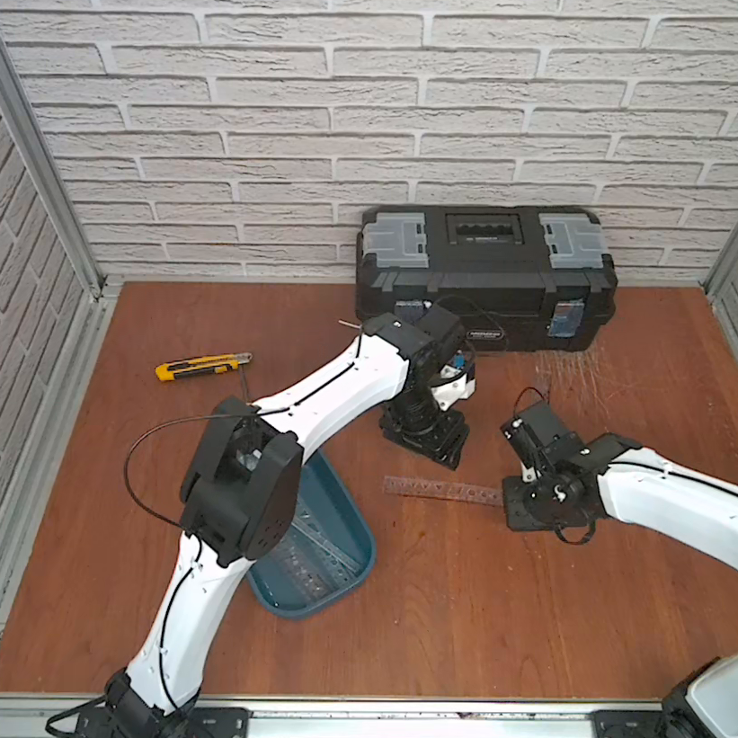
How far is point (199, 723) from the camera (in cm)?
76.6
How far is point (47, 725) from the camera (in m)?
0.734
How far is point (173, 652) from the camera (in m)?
0.623
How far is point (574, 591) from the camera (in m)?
0.874
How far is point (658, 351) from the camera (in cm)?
113.3
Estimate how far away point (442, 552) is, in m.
0.908
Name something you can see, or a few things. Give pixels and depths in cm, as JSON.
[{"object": "black plastic toolbox", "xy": [475, 277], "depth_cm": 99.5}]
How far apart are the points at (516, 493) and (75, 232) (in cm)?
87.2
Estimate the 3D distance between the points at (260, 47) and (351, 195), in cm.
28.8
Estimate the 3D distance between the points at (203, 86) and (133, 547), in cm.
67.6
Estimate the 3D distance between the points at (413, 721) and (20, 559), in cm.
57.9
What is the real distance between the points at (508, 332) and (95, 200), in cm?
74.3
